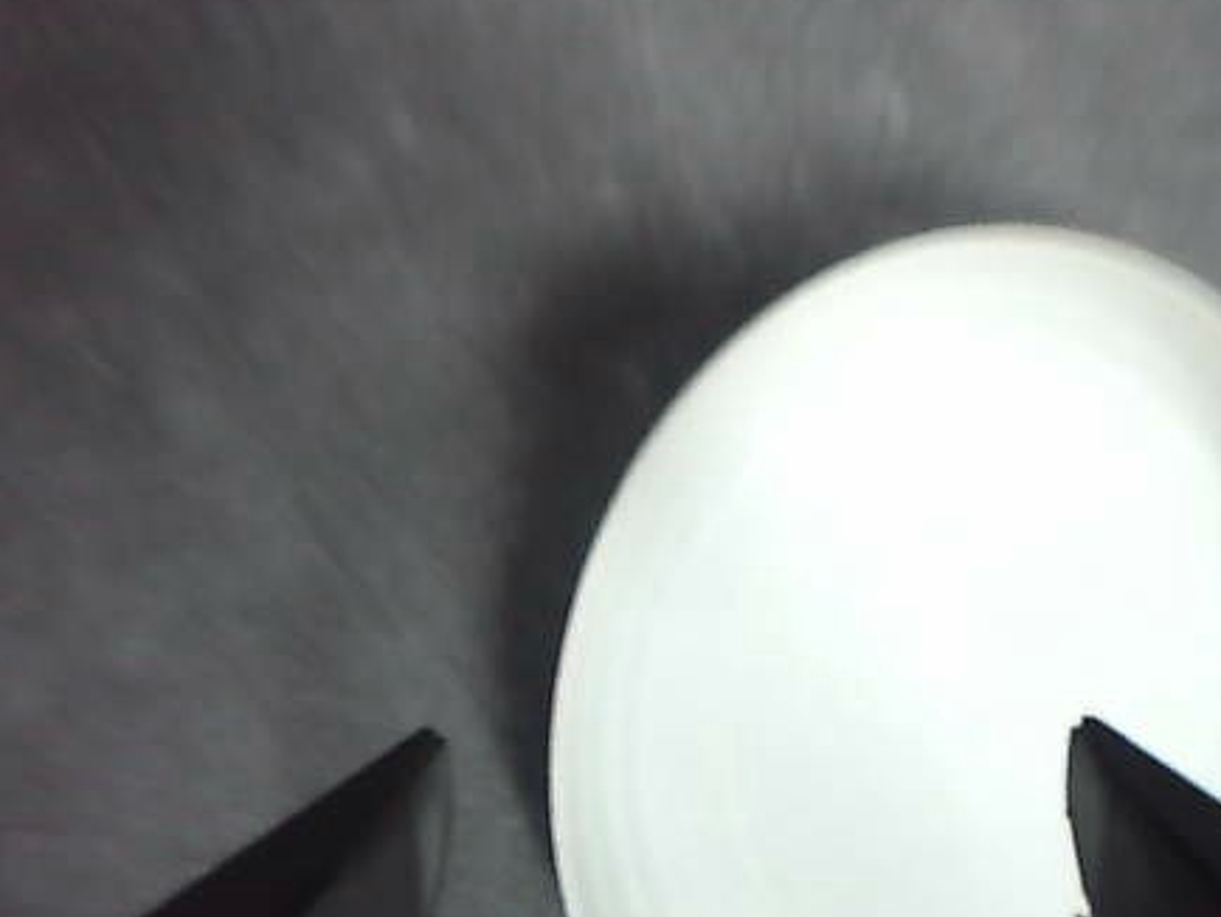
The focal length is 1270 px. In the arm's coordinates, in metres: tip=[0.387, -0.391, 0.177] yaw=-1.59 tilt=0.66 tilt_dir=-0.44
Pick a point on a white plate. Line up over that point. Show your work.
White plate: at (969, 682)
Where the gripper would land: (574, 761)
Error right in the image ≈ 0.091 m
Error up in the image ≈ 0.017 m
Image right, in the arm's axes = (cos(yaw), sin(yaw)) = (cos(-1.59), sin(-1.59)) = (-0.019, -1.000)
Image up, in the arm's axes = (-sin(yaw), cos(yaw)) = (1.000, -0.019)
Move = error right × image right + error up × image up = 0.091 × (-0.019, -1.000) + 0.017 × (1.000, -0.019) = (0.015, -0.091) m
Target = tip + move = (0.387, -0.391) + (0.015, -0.091) = (0.402, -0.482) m
Length of the move = √(0.015² + (-0.091)²) = 0.092 m
Lined up before moving (within 0.02 m)? 0.092 ≥ 0.02, so no
